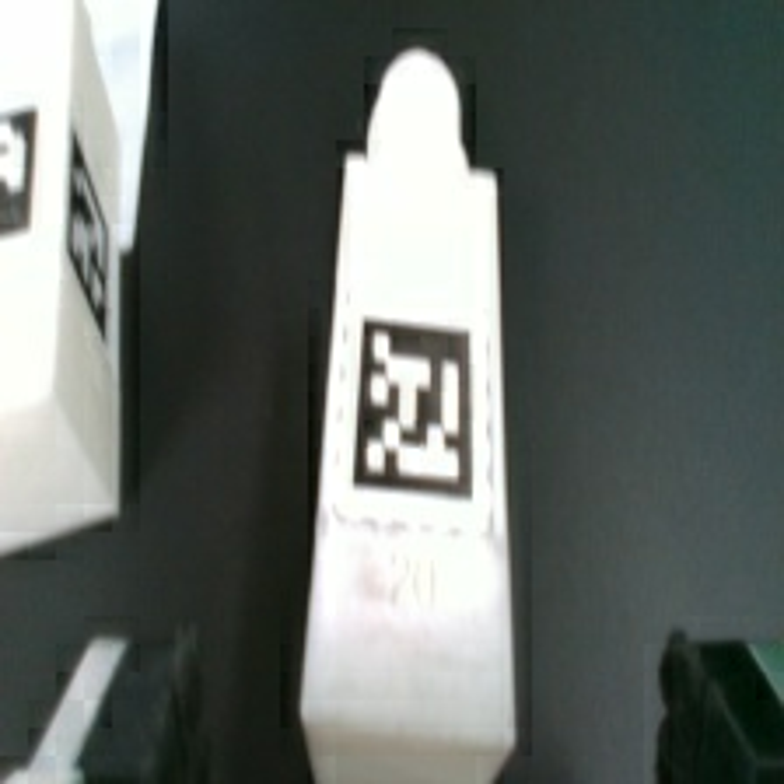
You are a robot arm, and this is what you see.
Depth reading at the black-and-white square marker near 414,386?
~9.4cm
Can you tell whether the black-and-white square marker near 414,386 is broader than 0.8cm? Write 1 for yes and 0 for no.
1
